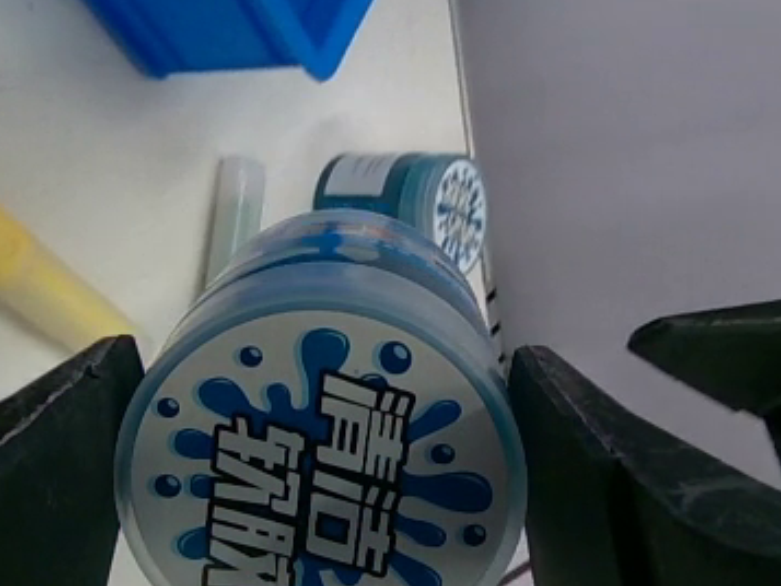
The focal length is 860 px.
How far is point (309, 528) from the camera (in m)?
0.134
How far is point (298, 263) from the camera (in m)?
0.139
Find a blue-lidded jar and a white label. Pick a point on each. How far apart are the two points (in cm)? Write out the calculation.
Blue-lidded jar: pixel (432, 191), depth ≈ 41.7 cm
White label: pixel (359, 178), depth ≈ 43.9 cm
Gap across the image ≈ 3.6 cm
Depth gap = 43.9 - 41.7 = 2.2 cm
Total distance = √(gap across the image² + depth gap²) = √(3.6² + 2.2²) = 4.2 cm
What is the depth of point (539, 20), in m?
0.608
